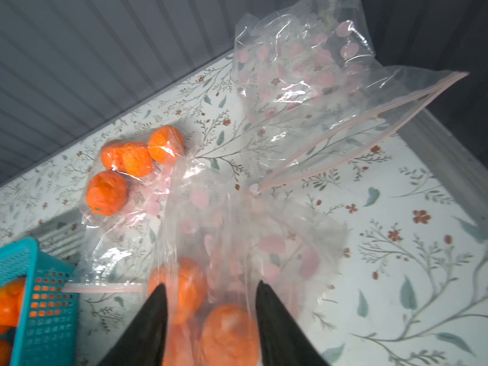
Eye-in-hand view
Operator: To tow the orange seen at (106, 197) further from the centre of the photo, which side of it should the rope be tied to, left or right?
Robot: Left
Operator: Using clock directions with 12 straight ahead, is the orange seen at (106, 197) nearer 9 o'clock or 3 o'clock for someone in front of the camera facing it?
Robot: 3 o'clock
